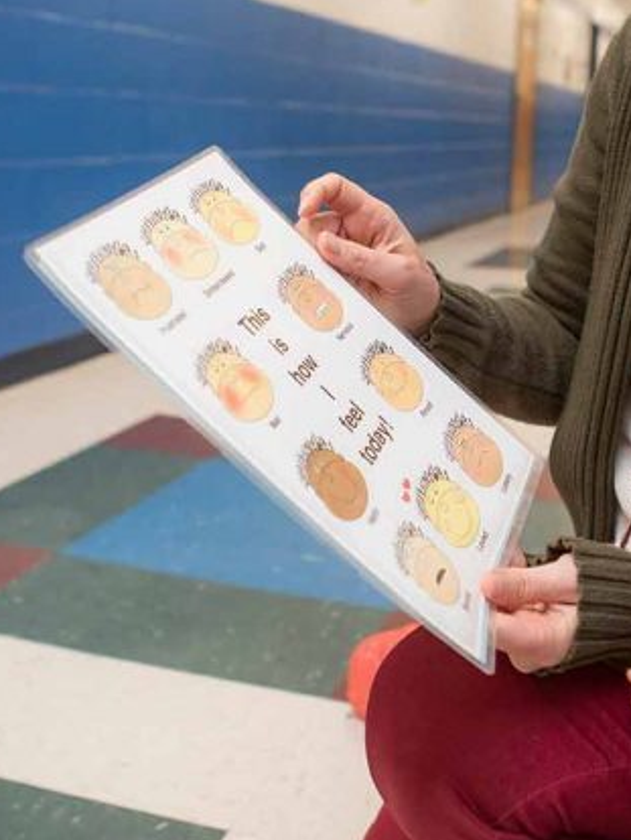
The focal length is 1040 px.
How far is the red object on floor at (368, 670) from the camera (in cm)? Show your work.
Endpoints: (413, 622), (356, 718)
Real size: about 14.7 cm
Apparent size = sqrt((413 - 356)^2 + (718 - 622)^2) = 112 px
Depth = focal length * real size / apparent size = 1040 * 14.7 / 112 = 136.5 cm
